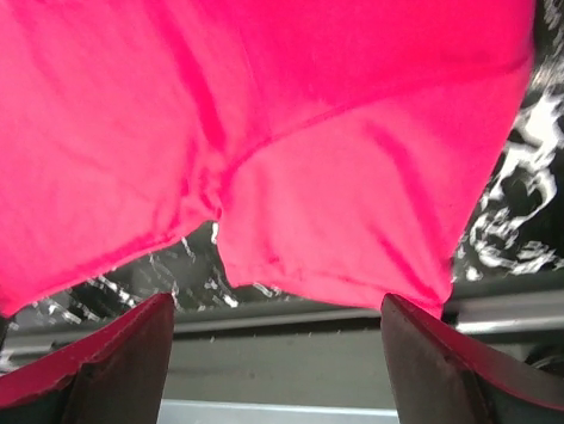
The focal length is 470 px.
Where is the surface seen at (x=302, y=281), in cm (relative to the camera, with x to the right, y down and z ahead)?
(1.4, 4.8, 32.2)

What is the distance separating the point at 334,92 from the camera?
208 mm

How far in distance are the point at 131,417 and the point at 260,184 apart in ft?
0.566

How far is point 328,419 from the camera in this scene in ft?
1.564

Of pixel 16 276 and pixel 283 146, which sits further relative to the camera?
pixel 16 276

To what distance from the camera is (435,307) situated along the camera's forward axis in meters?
0.299

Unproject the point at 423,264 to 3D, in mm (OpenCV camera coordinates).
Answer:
(83, 31, 270)

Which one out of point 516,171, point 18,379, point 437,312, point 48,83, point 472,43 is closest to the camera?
point 18,379

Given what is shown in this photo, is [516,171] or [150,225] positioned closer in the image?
[516,171]

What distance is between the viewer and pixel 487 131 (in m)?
0.204

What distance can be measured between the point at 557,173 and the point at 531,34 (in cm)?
7.0

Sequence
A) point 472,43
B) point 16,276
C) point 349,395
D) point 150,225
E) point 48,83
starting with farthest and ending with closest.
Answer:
point 16,276, point 349,395, point 150,225, point 48,83, point 472,43

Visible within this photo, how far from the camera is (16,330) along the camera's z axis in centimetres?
59.0

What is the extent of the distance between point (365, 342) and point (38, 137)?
27.3 cm

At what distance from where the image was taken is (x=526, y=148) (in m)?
0.213

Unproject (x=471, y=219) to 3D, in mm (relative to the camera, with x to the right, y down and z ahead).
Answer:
(101, 4, 249)

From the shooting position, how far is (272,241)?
301mm

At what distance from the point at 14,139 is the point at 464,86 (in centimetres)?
28.1

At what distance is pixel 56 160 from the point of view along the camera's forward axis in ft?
1.047

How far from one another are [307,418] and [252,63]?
15.91 inches

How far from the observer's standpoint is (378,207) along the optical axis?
25.3 centimetres

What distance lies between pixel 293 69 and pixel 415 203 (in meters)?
0.092
